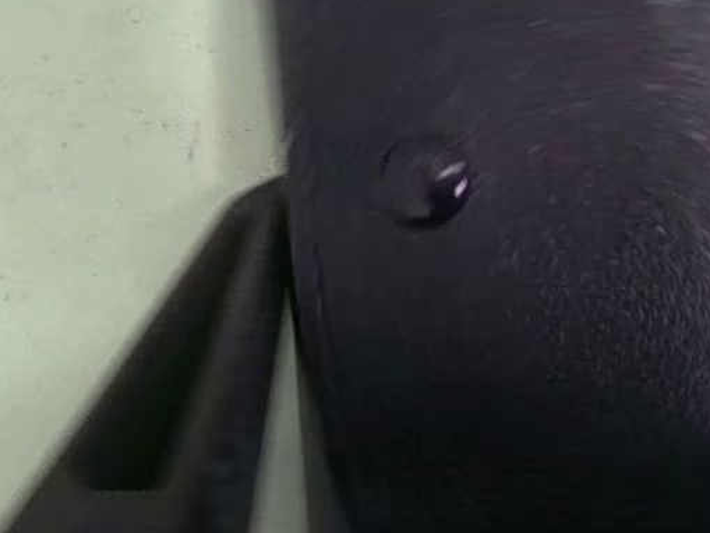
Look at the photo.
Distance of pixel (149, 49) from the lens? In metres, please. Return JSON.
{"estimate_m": 0.131}

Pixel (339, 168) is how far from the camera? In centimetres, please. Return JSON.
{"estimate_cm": 10.6}

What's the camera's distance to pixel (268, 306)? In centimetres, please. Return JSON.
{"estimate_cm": 11.3}

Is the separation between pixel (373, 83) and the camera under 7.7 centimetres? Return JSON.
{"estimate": false}

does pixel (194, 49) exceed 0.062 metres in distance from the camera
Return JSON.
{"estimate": true}

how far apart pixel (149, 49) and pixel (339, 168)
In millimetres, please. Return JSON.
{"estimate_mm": 41}

